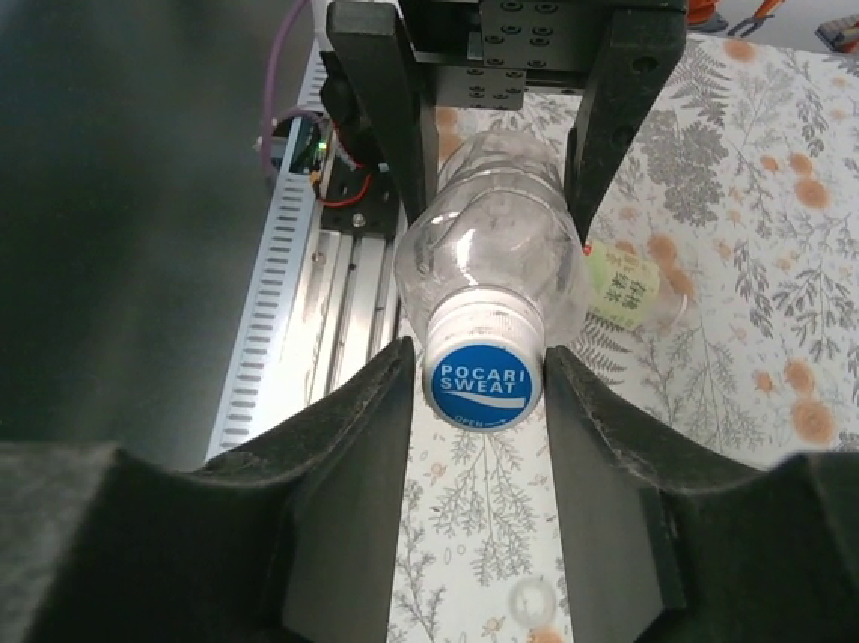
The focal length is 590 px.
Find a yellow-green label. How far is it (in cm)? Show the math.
Location: (624, 279)
Endpoints: (603, 317), (628, 253)
Size in the image = √((628 − 603)² + (317 − 253)²) = 69 px
Actual size ≈ 6.1 cm
Distance from the camera = focal length × actual size ÷ size in the image = 590 × 6.1 ÷ 69 = 52.2 cm
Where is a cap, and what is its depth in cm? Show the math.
Location: (487, 339)
Endpoints: (480, 429), (486, 288)
Size in the image = √((486 − 480)² + (429 − 288)²) = 141 px
Actual size ≈ 3.5 cm
Distance from the camera = focal length × actual size ÷ size in the image = 590 × 3.5 ÷ 141 = 14.6 cm
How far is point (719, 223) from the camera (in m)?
0.617
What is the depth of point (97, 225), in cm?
52.9
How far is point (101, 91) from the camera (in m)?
0.593
